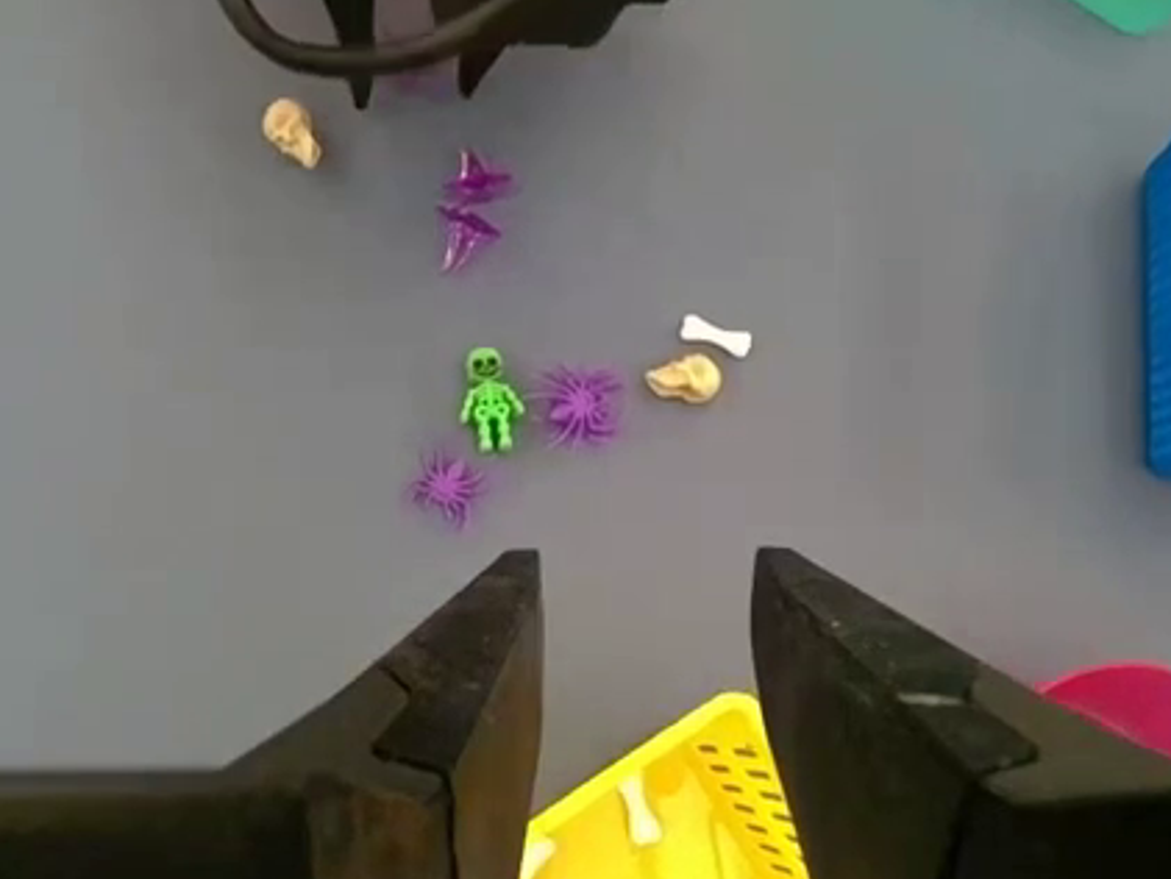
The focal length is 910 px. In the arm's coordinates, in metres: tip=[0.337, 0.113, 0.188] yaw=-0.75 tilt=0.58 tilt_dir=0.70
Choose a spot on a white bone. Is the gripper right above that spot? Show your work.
White bone: pixel (699, 332)
Going straight down, the gripper lands at: (556, 630)
Offset right in the image ≈ 0.050 m
Offset up in the image ≈ 0.102 m
Image right, in the arm's axes = (cos(yaw), sin(yaw)) = (cos(-0.75), sin(-0.75)) = (0.732, -0.682)
Image up, in the arm's axes = (-sin(yaw), cos(yaw)) = (0.682, 0.732)
Move = offset right × image right + offset up × image up = 0.050 × (0.732, -0.682) + 0.102 × (0.682, 0.732) = (0.106, 0.041) m
Goal = tip + move = (0.337, 0.113) + (0.106, 0.041) = (0.443, 0.154) m
Length of the move = √(0.106² + 0.041²) = 0.114 m
Lined up (within 0.02 m)? 0.114 ≥ 0.02, so no
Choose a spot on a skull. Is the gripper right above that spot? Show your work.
Skull: pixel (285, 115)
Going straight down, the gripper lands at: (556, 630)
Offset right in the image ≈ -0.094 m
Offset up in the image ≈ 0.168 m
Image right, in the arm's axes = (cos(yaw), sin(yaw)) = (cos(-0.75), sin(-0.75)) = (0.732, -0.682)
Image up, in the arm's axes = (-sin(yaw), cos(yaw)) = (0.682, 0.732)
Move = offset right × image right + offset up × image up = -0.094 × (0.732, -0.682) + 0.168 × (0.682, 0.732) = (0.046, 0.187) m
Goal = tip + move = (0.337, 0.113) + (0.046, 0.187) = (0.383, 0.300) m
Length of the move = √(0.046² + 0.187²) = 0.193 m
Lined up (within 0.02 m)? 0.193 ≥ 0.02, so no
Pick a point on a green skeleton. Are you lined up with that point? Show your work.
Green skeleton: pixel (490, 404)
Going straight down, the gripper lands at: (556, 630)
Offset right in the image ≈ -0.023 m
Offset up in the image ≈ 0.072 m
Image right, in the arm's axes = (cos(yaw), sin(yaw)) = (cos(-0.75), sin(-0.75)) = (0.732, -0.682)
Image up, in the arm's axes = (-sin(yaw), cos(yaw)) = (0.682, 0.732)
Move = offset right × image right + offset up × image up = -0.023 × (0.732, -0.682) + 0.072 × (0.682, 0.732) = (0.032, 0.068) m
Goal = tip + move = (0.337, 0.113) + (0.032, 0.068) = (0.369, 0.181) m
Length of the move = √(0.032² + 0.068²) = 0.075 m
Lined up (within 0.02 m)? 0.075 ≥ 0.02, so no
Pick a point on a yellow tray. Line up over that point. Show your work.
Yellow tray: pixel (674, 874)
Going straight down, the gripper lands at: (556, 630)
Offset right in the image ≈ 0.038 m
Offset up in the image ≈ -0.076 m
Image right, in the arm's axes = (cos(yaw), sin(yaw)) = (cos(-0.75), sin(-0.75)) = (0.732, -0.682)
Image up, in the arm's axes = (-sin(yaw), cos(yaw)) = (0.682, 0.732)
Move = offset right × image right + offset up × image up = 0.038 × (0.732, -0.682) + (-0.076) × (0.682, 0.732) = (-0.024, -0.082) m
Goal = tip + move = (0.337, 0.113) + (-0.024, -0.082) = (0.313, 0.031) m
Length of the move = √((-0.024)² + (-0.082)²) = 0.085 m
Lined up already (within 0.02 m)? 0.085 ≥ 0.02, so no
